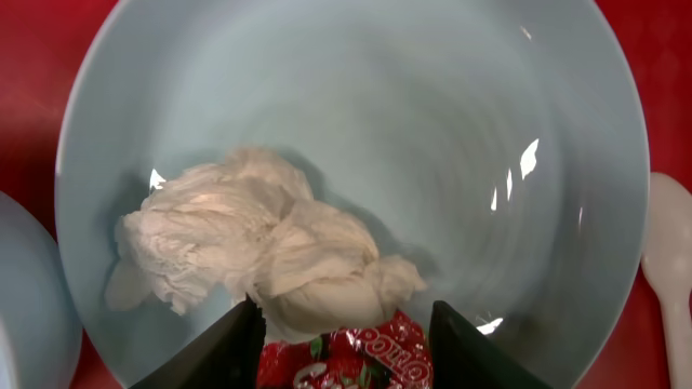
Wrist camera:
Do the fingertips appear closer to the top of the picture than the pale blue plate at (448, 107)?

No.

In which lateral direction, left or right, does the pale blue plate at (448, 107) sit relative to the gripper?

The pale blue plate at (448, 107)? right.

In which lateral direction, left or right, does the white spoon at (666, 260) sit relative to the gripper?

The white spoon at (666, 260)? right.

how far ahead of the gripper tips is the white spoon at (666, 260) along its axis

It's 0.051 metres.

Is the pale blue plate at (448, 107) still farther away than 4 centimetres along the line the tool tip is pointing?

yes

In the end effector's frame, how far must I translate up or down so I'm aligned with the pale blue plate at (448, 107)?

Go 0.044 metres up.

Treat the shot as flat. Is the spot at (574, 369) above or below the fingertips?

In the shot, the spot at (574, 369) is below the fingertips.

